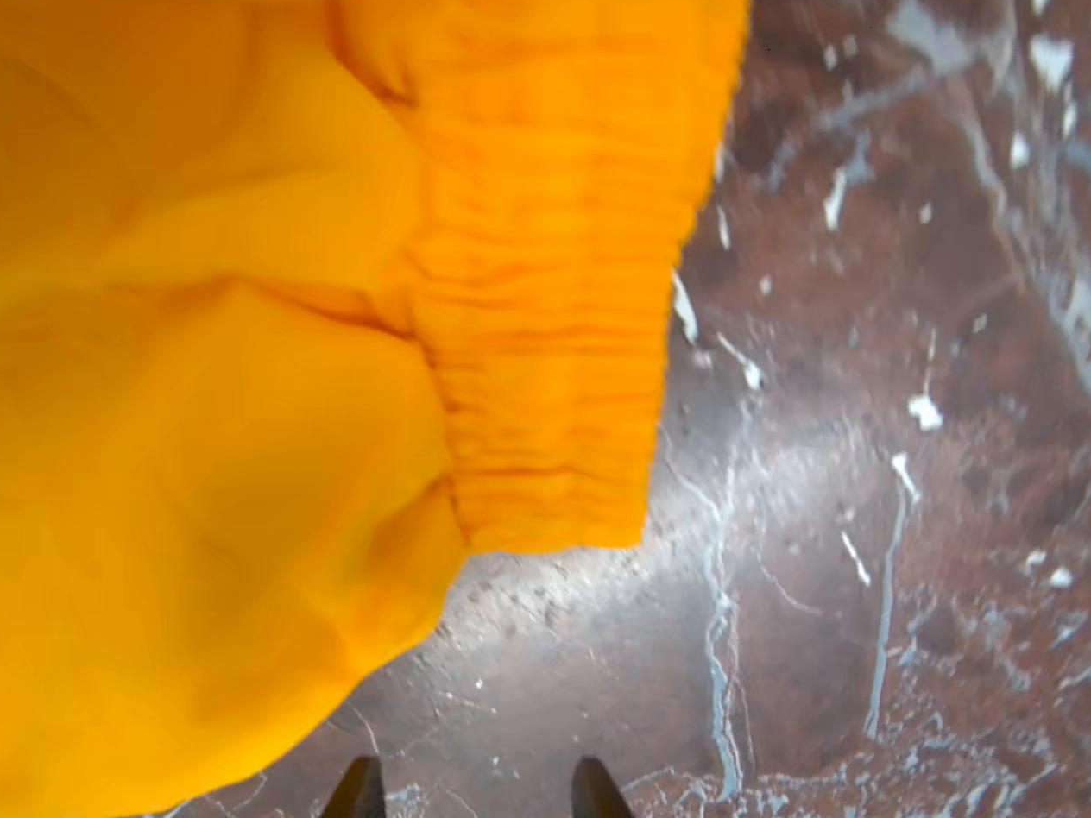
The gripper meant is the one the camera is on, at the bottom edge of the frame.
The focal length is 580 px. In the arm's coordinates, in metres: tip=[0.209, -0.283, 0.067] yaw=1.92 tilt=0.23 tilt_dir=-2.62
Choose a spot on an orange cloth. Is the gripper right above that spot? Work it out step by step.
Orange cloth: at (162, 262)
Going straight down, the gripper lands at: (487, 613)
Gap right in the image ≈ -0.062 m
Gap up in the image ≈ 0.080 m
Image right, in the arm's axes = (cos(yaw), sin(yaw)) = (cos(1.92), sin(1.92)) = (-0.342, 0.940)
Image up, in the arm's axes = (-sin(yaw), cos(yaw)) = (-0.940, -0.342)
Move = gap right × image right + gap up × image up = -0.062 × (-0.342, 0.940) + 0.080 × (-0.940, -0.342) = (-0.054, -0.086) m
Target = tip + move = (0.209, -0.283) + (-0.054, -0.086) = (0.155, -0.369) m
Length of the move = √((-0.054)² + (-0.086)²) = 0.102 m
Lined up (within 0.02 m)? 0.102 ≥ 0.02, so no
